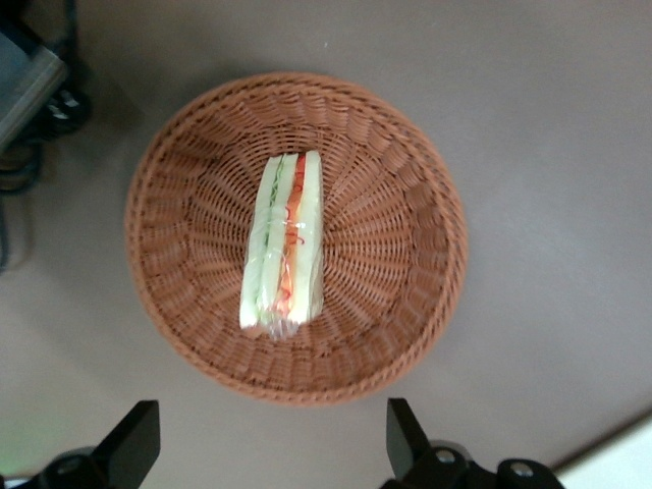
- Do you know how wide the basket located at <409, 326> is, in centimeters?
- That'd be about 29.1cm.
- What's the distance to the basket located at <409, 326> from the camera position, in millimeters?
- About 360mm from the camera.
